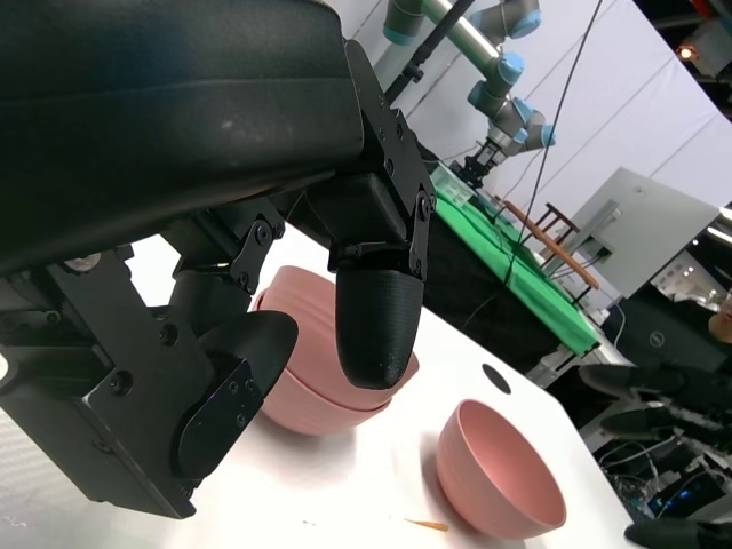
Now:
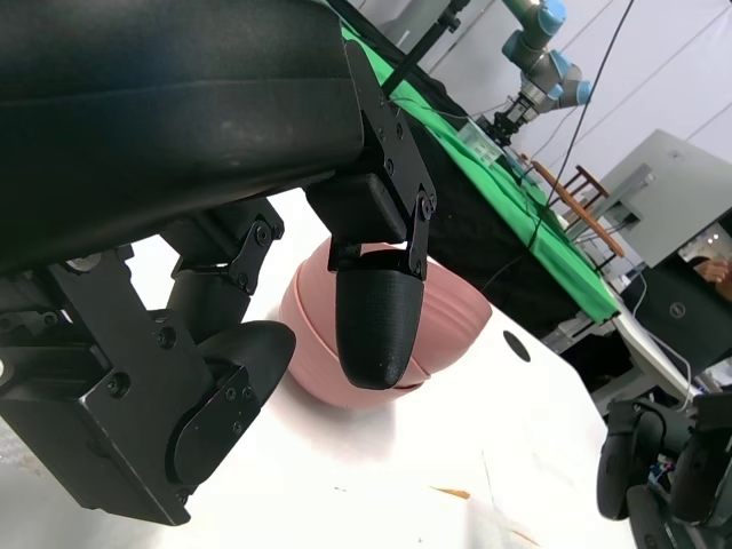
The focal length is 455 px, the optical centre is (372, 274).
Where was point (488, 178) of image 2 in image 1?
[462, 218]
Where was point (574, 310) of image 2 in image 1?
[555, 343]
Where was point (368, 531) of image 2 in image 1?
out of view
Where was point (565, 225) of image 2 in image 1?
[541, 262]
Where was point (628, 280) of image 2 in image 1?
[607, 313]
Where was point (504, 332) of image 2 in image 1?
[483, 365]
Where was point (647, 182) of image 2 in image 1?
[616, 216]
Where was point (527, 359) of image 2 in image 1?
[508, 392]
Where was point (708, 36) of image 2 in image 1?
[657, 83]
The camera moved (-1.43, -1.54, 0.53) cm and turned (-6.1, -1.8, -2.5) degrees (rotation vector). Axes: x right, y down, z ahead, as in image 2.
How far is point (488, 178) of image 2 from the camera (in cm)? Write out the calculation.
Match in image 1: (462, 218)
Lens distortion: small
Corrected for the turn = (462, 218) rotated by (6.1, 1.8, 2.5) degrees = (482, 172)
Shift in x = 482 - 488 = -6 px, too small to triangulate
Depth by eye ~ 103.4 cm
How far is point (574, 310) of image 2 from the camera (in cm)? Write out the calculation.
Match in image 1: (555, 343)
Lens distortion: small
Corrected for the turn = (555, 343) rotated by (6.1, 1.8, 2.5) degrees = (567, 303)
Shift in x = 567 - 574 = -7 px, too small to triangulate
Depth by eye ~ 112.1 cm
